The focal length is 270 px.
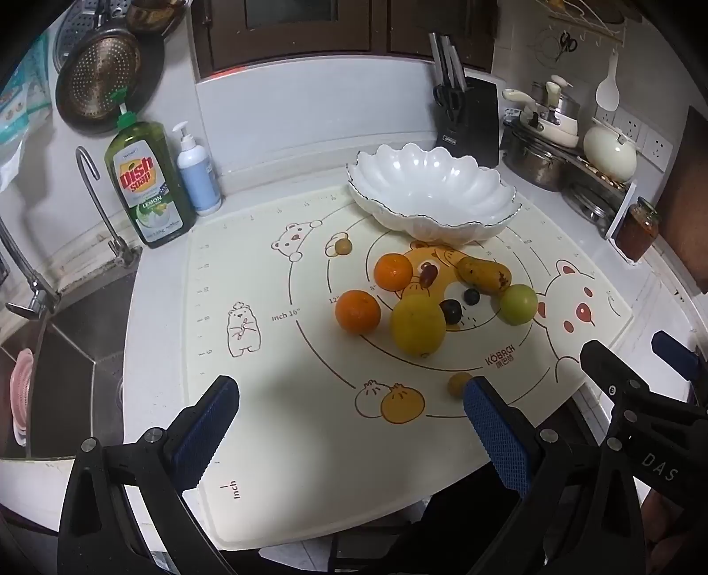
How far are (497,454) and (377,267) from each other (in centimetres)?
26.1

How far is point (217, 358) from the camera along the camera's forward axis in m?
0.274

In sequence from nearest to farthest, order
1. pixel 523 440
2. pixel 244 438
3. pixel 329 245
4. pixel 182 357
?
pixel 523 440
pixel 244 438
pixel 182 357
pixel 329 245

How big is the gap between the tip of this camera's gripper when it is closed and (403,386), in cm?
14.4

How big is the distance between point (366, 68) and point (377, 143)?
0.183 meters

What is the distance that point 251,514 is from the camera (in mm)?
176

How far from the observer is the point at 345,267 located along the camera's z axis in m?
0.356

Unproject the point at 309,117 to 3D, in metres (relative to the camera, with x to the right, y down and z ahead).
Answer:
(-0.084, -0.368, 0.454)

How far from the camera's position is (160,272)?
363mm

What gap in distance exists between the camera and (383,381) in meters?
0.259

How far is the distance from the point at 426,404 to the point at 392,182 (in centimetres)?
39.7

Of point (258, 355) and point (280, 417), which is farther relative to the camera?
point (258, 355)

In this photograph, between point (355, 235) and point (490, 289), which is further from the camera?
point (355, 235)

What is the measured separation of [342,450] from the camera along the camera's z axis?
0.714 ft

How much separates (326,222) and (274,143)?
23.1cm

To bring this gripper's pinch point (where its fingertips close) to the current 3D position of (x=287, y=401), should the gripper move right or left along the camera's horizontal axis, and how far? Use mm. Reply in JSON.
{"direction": "left", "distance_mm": 61}

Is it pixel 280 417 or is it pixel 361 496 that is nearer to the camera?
pixel 361 496

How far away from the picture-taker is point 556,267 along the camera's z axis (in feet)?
1.178

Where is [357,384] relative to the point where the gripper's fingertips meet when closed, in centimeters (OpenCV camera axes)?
(0.7, 4.7, 12.8)

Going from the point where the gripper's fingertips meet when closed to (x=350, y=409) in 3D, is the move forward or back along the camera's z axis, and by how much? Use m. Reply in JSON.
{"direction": "forward", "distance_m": 0.112}

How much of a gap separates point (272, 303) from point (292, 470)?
193 mm

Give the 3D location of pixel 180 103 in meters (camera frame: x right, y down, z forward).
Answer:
(-0.305, -0.353, 0.318)

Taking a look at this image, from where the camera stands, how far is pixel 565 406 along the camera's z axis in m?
0.231

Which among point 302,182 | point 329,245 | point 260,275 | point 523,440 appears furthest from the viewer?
point 302,182

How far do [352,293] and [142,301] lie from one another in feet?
1.056

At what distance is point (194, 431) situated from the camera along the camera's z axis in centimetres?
6.9

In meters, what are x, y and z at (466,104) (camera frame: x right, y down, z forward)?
(0.238, -0.403, 0.414)
